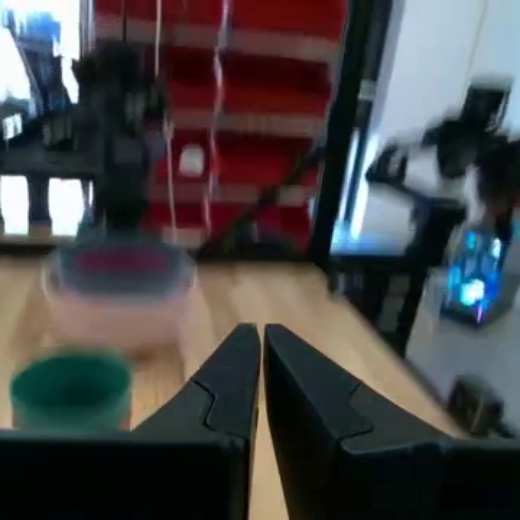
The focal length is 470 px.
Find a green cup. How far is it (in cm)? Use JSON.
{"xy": [71, 389], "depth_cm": 31.7}
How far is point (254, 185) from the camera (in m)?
2.270
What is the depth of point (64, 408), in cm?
30.8
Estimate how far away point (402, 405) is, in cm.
51.9
